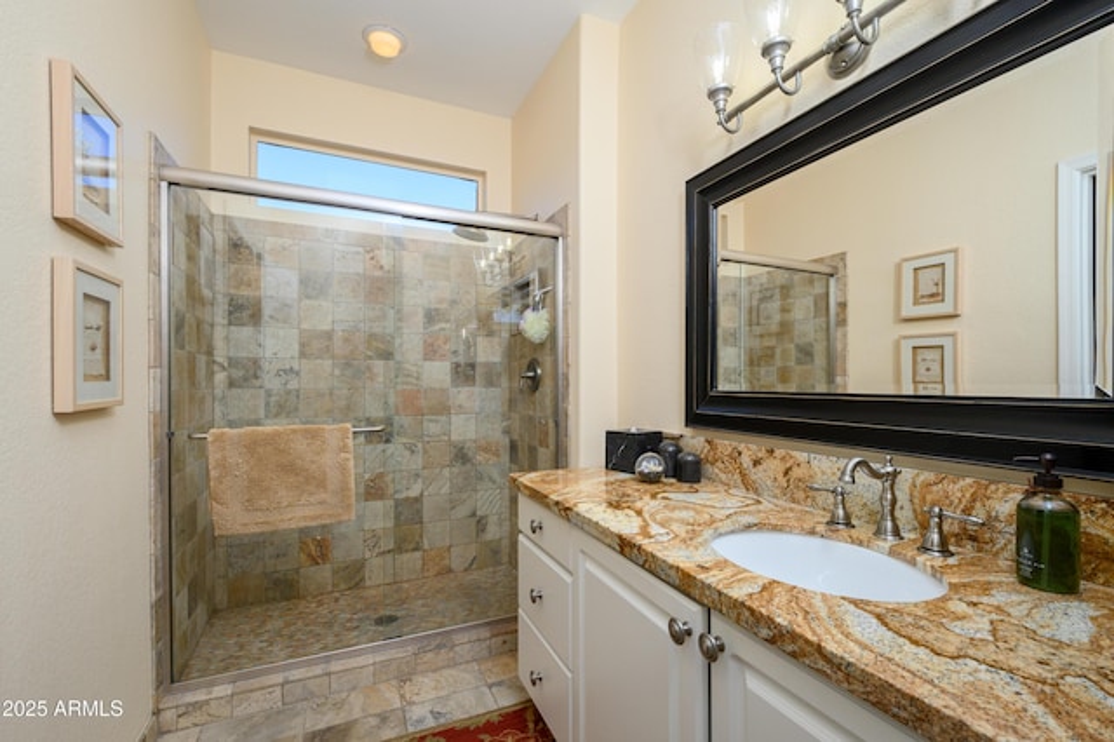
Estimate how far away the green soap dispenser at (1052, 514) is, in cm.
68.7
